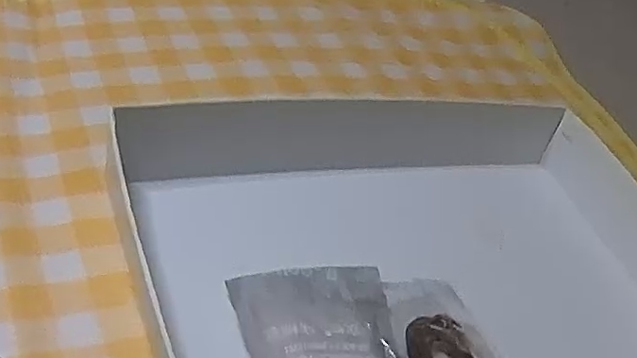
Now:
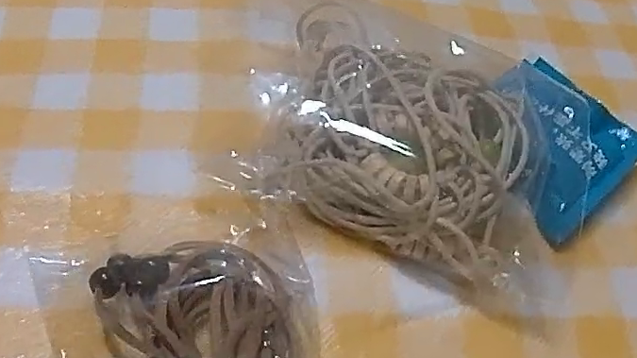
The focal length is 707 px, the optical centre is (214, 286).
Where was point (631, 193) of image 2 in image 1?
out of view
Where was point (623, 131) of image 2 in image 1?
out of view
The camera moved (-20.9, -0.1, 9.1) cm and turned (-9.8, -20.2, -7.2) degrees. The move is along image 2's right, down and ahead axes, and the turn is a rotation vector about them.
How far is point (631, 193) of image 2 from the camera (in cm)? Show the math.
In image 1: out of view, so can't triangulate
Depth ≈ 23.2 cm
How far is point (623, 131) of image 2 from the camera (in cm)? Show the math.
In image 1: out of view, so can't triangulate
Depth ≈ 22.8 cm
